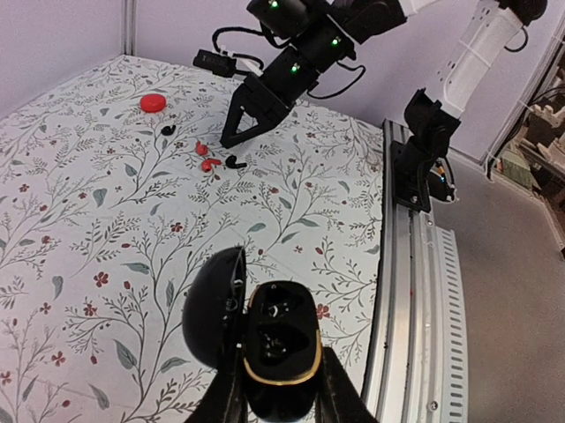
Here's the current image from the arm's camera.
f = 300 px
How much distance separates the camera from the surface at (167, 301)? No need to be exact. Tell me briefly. The range from the camera to the surface at (167, 301) is 10 inches.
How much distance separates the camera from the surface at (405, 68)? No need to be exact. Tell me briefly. The range from the camera to the surface at (405, 68) is 23 inches.
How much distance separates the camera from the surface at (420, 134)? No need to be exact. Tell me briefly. The range from the camera to the surface at (420, 134) is 17 inches.
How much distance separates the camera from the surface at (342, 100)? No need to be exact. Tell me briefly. The range from the camera to the surface at (342, 100) is 27 inches.
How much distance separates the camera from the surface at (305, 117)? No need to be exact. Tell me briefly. The range from the camera to the surface at (305, 117) is 23 inches.
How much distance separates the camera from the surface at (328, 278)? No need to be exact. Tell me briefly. The range from the camera to the surface at (328, 278) is 13 inches.
